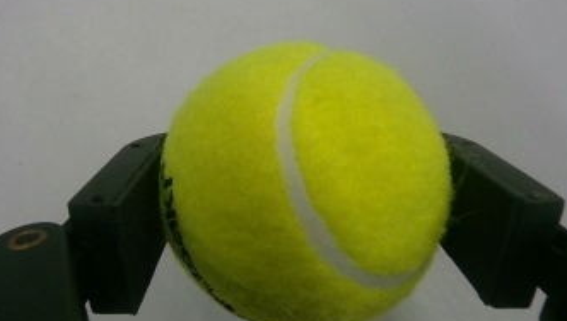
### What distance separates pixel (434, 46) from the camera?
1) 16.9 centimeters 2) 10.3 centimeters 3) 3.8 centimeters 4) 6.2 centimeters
1

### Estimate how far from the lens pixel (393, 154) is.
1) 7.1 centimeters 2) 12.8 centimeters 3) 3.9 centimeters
1

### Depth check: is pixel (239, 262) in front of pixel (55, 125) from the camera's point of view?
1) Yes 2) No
1

